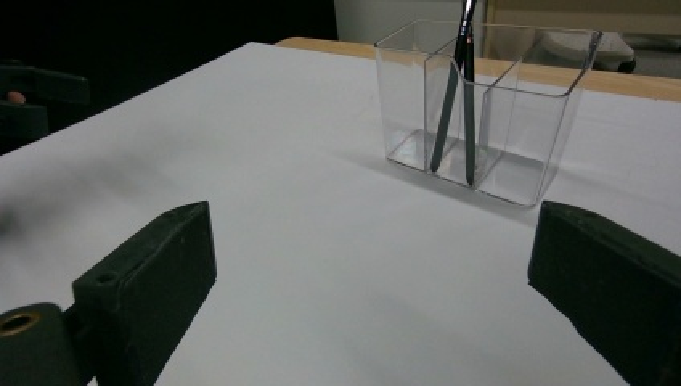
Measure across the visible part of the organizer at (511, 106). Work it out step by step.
Physical span ≈ 11.3 cm
Edge pixels: (442, 177), (493, 25)
Apparent span = sqrt((493 - 442)^2 + (177 - 25)^2) = 160 px
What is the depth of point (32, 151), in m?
0.438
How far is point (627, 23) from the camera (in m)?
1.089
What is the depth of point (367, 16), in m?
1.625
